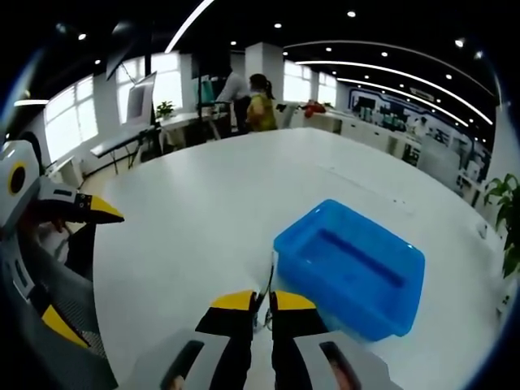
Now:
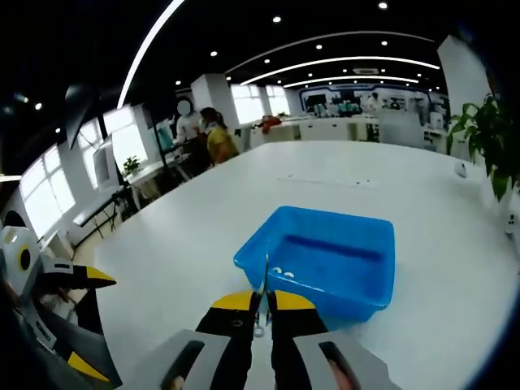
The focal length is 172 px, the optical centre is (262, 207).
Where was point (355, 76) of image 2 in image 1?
[409, 95]
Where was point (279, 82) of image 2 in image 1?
[333, 73]
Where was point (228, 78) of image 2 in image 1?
[285, 53]
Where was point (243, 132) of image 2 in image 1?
[287, 109]
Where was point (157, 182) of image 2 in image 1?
[185, 132]
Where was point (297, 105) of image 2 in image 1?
[345, 101]
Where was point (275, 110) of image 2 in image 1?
[321, 98]
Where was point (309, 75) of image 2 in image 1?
[366, 77]
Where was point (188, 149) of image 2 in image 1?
[227, 108]
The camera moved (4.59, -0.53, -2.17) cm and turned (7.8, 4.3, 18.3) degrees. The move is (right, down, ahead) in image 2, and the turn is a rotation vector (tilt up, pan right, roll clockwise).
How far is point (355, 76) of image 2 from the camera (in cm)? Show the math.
Match in image 1: (409, 95)
Lens distortion: too large to triangulate
Depth by eye ≈ 386.9 cm
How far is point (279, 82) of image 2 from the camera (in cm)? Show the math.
Match in image 1: (333, 73)
Lens distortion: too large to triangulate
Depth by eye ≈ 513.2 cm
